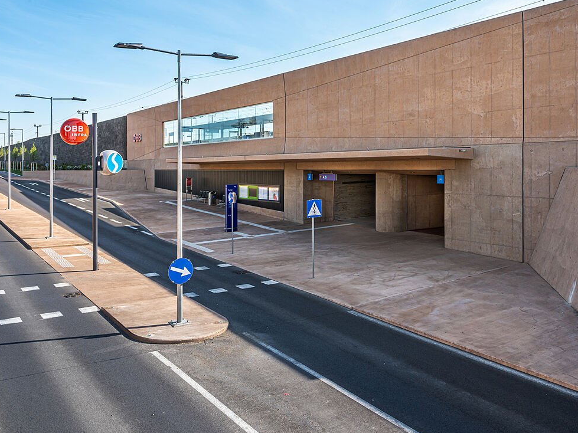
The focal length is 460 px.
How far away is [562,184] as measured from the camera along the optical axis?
18982mm

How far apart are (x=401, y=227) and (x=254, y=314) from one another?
1855cm

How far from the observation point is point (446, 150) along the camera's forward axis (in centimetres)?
2130

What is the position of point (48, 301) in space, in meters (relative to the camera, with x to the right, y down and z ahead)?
(-7.72, 2.73, 14.89)

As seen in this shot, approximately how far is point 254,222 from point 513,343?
2533 centimetres

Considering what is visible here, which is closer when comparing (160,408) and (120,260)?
(160,408)

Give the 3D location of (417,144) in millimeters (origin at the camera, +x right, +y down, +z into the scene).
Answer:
(6999, -3958, 25275)

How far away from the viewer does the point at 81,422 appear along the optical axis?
25.6 feet

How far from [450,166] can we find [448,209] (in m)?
2.25

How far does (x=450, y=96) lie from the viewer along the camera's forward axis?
23443mm

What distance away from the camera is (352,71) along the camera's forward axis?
28999mm

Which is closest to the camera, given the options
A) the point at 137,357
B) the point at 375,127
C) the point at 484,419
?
the point at 484,419

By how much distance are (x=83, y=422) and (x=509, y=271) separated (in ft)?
56.1

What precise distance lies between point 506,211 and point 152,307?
1626 centimetres

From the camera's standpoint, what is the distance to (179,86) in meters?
12.6

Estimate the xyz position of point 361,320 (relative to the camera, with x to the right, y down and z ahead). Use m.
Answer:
(2.10, 3.04, 13.56)

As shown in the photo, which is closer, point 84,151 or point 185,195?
point 185,195

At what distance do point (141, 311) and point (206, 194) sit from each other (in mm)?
33196

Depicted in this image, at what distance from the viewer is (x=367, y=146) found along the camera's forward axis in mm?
28242

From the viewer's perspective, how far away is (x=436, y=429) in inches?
303

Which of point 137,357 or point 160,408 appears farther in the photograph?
point 137,357

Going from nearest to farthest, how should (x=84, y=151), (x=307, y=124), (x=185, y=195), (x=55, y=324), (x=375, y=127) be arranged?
(x=55, y=324)
(x=375, y=127)
(x=307, y=124)
(x=185, y=195)
(x=84, y=151)

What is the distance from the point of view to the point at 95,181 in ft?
60.4
